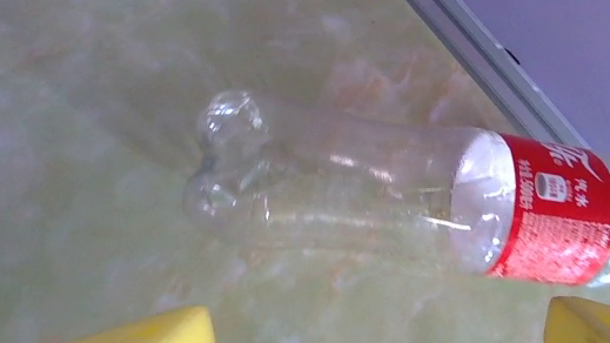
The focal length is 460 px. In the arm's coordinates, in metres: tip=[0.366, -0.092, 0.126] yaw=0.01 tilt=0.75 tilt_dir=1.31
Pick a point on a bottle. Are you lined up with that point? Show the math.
Bottle: pixel (468, 200)
Where the gripper would land if lowered straight down: (317, 302)
Offset right in the image ≈ 0.052 m
Offset up in the image ≈ 0.037 m
Image right, in the arm's axes = (cos(yaw), sin(yaw)) = (cos(0.01), sin(0.01)) = (1.000, 0.010)
Image up, in the arm's axes = (-sin(yaw), cos(yaw)) = (-0.010, 1.000)
Move = offset right × image right + offset up × image up = 0.052 × (1.000, 0.010) + 0.037 × (-0.010, 1.000) = (0.052, 0.038) m
Goal = tip + move = (0.366, -0.092) + (0.052, 0.038) = (0.418, -0.054) m
Length of the move = √(0.052² + 0.038²) = 0.064 m
Lined up (within 0.02 m)? 0.064 ≥ 0.02, so no
